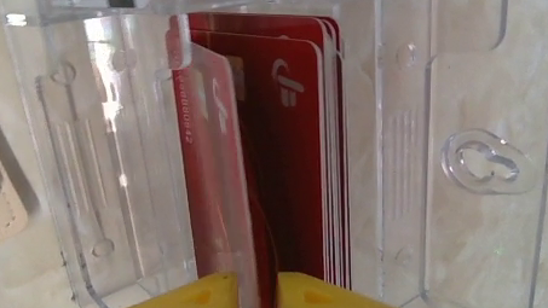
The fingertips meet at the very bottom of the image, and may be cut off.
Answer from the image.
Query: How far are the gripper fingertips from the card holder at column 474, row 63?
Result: approx 209 millimetres
